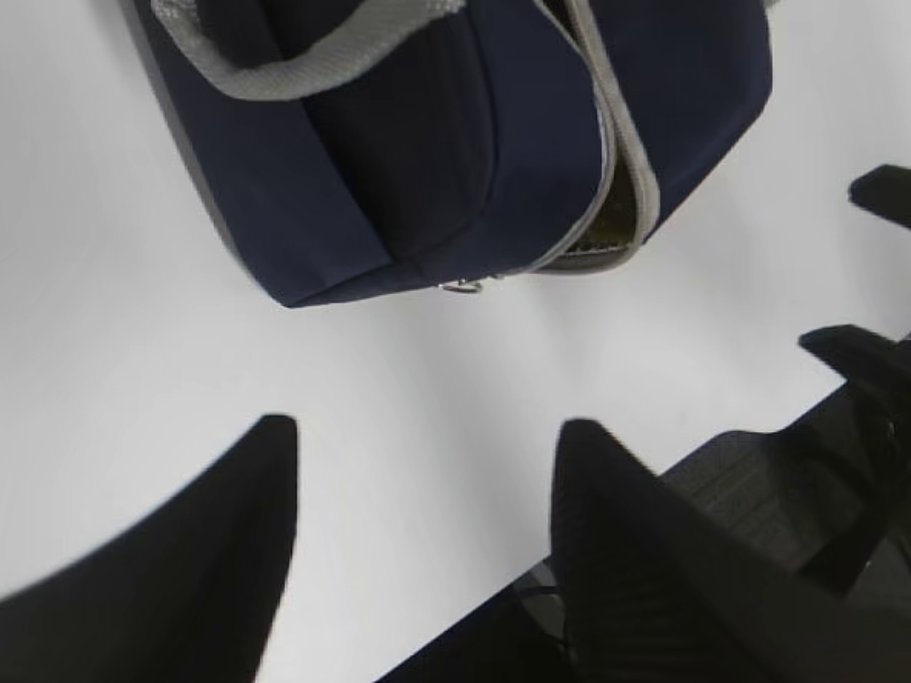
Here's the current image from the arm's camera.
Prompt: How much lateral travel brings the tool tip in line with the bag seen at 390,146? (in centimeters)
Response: left 1.2 cm

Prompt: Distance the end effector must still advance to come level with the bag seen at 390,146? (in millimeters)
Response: 123 mm

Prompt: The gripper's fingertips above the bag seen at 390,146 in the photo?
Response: no

